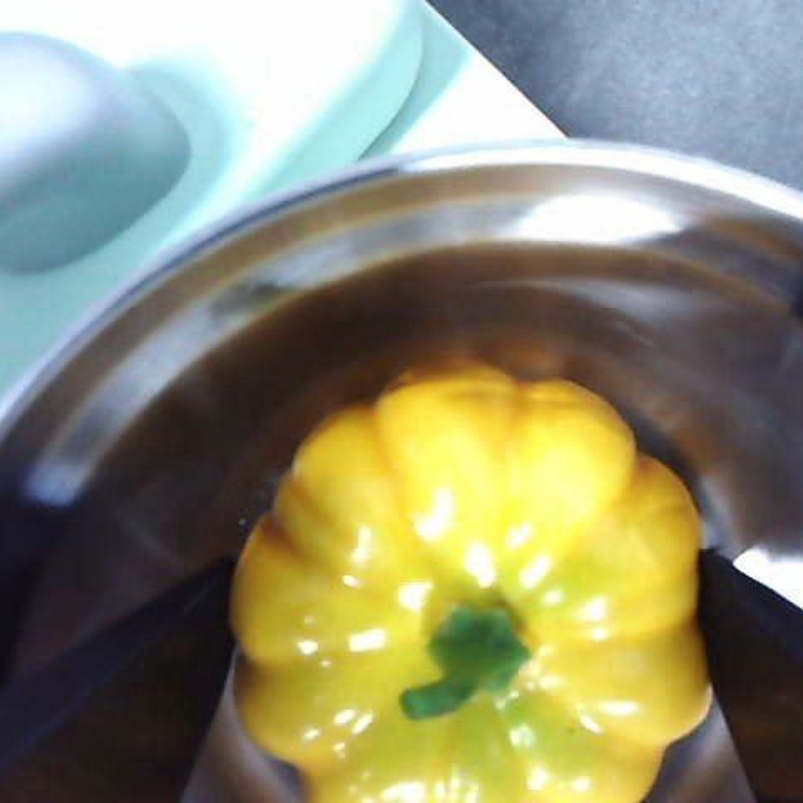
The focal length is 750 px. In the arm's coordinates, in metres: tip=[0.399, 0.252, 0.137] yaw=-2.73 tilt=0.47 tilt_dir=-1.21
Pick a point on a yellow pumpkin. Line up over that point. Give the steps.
Yellow pumpkin: pixel (467, 519)
Where the gripper would land: (471, 580)
Gap right in the image ~ -0.002 m
Gap up in the image ~ 0.011 m
Image right, in the arm's axes = (cos(yaw), sin(yaw)) = (cos(-2.73), sin(-2.73)) = (-0.916, -0.400)
Image up, in the arm's axes = (-sin(yaw), cos(yaw)) = (0.400, -0.916)
Move = gap right * image right + gap up * image up = -0.002 * (-0.916, -0.400) + 0.011 * (0.400, -0.916) = (0.006, -0.009) m
Goal = tip + move = (0.399, 0.252) + (0.006, -0.009) = (0.405, 0.243) m
Distance to move = sqrt(0.006**2 + (-0.009)**2) = 0.011 m
Lined up already (within 0.02 m)? 0.011 < 0.02, so yes
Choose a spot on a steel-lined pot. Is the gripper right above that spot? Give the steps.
Steel-lined pot: pixel (419, 251)
Where the gripper would land: (471, 580)
Gap right in the image ~ -0.008 m
Gap up in the image ~ 0.046 m
Image right, in the arm's axes = (cos(yaw), sin(yaw)) = (cos(-2.73), sin(-2.73)) = (-0.916, -0.400)
Image up, in the arm's axes = (-sin(yaw), cos(yaw)) = (0.400, -0.916)
Move = gap right * image right + gap up * image up = -0.008 * (-0.916, -0.400) + 0.046 * (0.400, -0.916) = (0.026, -0.039) m
Goal = tip + move = (0.399, 0.252) + (0.026, -0.039) = (0.425, 0.213) m
Distance to move = sqrt(0.026**2 + (-0.039)**2) = 0.047 m
Lined up (within 0.02 m)? 0.047 >= 0.02, so no
